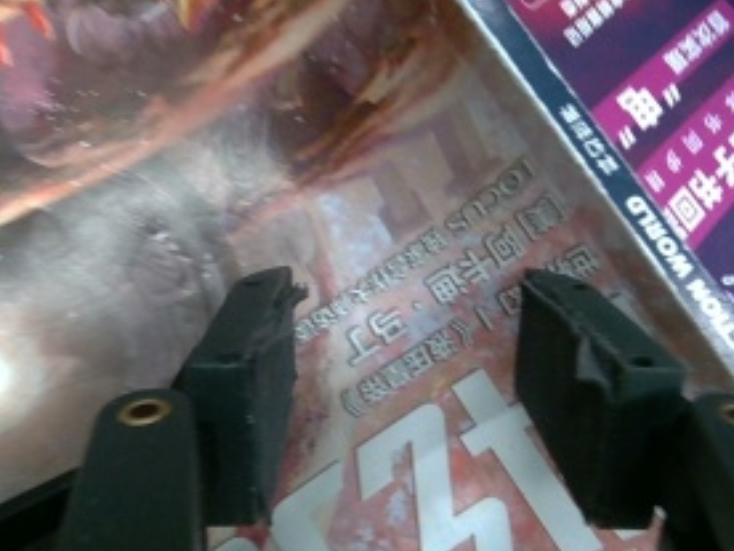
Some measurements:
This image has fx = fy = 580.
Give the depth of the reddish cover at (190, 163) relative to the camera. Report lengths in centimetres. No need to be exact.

12 cm.

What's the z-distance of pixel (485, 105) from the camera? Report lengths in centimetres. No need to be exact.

14 cm.

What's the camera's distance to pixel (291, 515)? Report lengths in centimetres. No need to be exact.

11 cm.

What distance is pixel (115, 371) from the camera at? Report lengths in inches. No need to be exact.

4 in.

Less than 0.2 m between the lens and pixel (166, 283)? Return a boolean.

True

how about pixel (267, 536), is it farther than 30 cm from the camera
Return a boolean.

False

